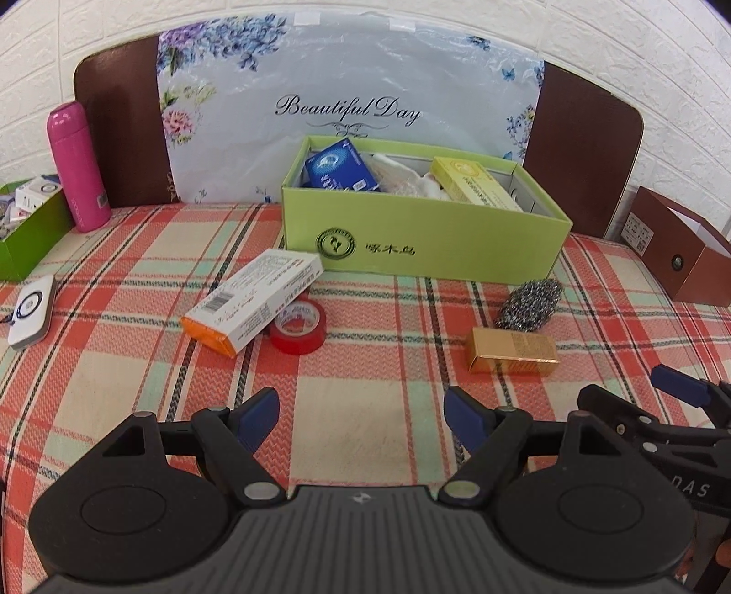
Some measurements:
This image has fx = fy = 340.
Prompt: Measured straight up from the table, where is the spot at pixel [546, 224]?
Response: Around 3.3 in

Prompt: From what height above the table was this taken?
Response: Around 8.4 in

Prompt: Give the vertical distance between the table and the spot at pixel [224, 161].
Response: Around 2.0 in

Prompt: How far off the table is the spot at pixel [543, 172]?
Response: Around 3.2 in

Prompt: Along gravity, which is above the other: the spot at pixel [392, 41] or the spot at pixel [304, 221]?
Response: The spot at pixel [392, 41]

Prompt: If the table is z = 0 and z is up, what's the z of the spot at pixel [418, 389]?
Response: Around 0.0 in

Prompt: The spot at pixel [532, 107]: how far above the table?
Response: Around 6.7 in

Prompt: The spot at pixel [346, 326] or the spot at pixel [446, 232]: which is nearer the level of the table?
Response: The spot at pixel [346, 326]

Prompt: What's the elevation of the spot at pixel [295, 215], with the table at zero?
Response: Around 2.4 in

